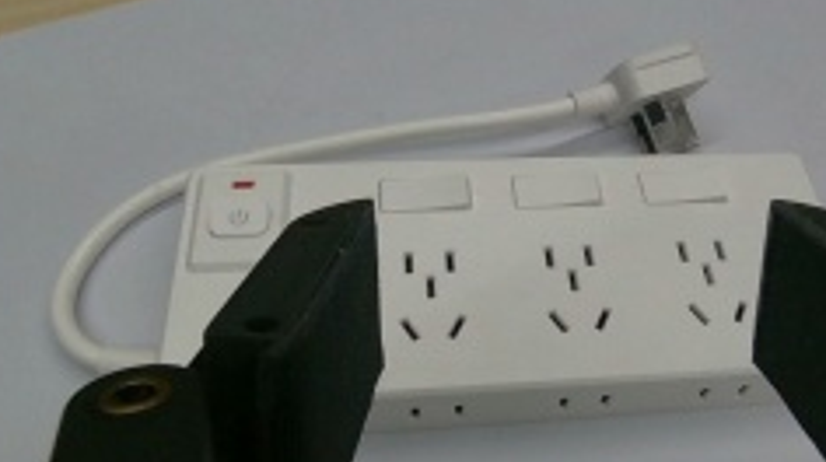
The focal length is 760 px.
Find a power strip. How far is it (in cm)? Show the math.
Location: (568, 278)
Endpoints: (483, 163), (490, 422)
Span in the image = sqrt((490 - 483)^2 + (422 - 163)^2) = 259 px
Real span: about 8.7 cm
Distance from the camera = focal length * real span / span in the image = 760 * 8.7 / 259 = 25.5 cm
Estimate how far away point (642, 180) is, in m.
0.26
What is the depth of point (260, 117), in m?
0.30
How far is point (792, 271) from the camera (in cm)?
10.1
